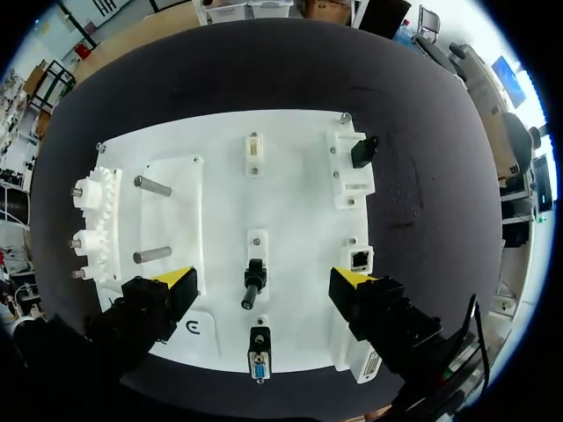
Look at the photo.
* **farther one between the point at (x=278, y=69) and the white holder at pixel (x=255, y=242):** the point at (x=278, y=69)
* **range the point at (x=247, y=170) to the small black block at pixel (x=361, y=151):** 8.7 centimeters
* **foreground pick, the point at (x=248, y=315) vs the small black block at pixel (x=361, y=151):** the small black block at pixel (x=361, y=151)
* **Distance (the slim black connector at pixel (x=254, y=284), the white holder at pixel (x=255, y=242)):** 4.5 centimeters
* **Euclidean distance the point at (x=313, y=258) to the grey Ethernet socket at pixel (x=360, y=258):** 3.7 centimeters
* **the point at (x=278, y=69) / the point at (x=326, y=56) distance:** 7.3 centimeters
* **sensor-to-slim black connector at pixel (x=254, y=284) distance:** 9.8 centimeters
